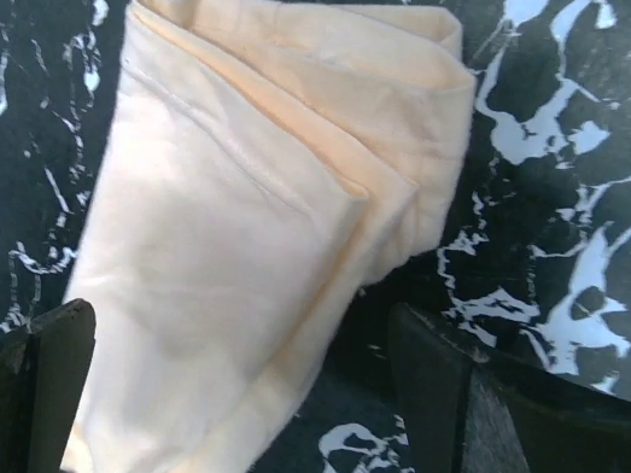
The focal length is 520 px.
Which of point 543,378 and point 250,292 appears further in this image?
point 250,292

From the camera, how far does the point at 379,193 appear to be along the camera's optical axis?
0.14 metres

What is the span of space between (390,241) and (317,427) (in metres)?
0.08

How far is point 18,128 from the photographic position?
0.670 ft

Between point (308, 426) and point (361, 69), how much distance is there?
0.12m

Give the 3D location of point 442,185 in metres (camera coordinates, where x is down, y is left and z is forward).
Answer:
(-0.013, -0.031, 0.135)

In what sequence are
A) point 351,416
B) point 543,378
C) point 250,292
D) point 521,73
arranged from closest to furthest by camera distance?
point 543,378
point 521,73
point 250,292
point 351,416

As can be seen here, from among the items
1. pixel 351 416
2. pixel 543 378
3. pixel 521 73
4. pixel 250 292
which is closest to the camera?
pixel 543 378

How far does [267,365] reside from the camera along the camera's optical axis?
154 millimetres

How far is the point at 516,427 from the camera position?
78mm

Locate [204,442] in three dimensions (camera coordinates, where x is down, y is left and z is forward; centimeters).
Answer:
(6.8, 3.7, 16.9)

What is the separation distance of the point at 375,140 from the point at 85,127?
11.5 cm

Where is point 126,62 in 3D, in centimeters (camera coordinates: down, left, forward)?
(-5.2, 5.7, 15.3)

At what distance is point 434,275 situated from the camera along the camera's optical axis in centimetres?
14.8

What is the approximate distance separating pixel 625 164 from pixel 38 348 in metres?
0.14

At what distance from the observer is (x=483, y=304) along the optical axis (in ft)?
0.48

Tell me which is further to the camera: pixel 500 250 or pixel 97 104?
pixel 97 104

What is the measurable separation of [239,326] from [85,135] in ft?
0.32

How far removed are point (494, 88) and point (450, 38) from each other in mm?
16

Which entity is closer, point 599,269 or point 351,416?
point 599,269

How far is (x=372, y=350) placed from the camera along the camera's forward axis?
0.16m

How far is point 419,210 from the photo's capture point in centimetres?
13.7

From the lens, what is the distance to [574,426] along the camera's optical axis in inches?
2.51
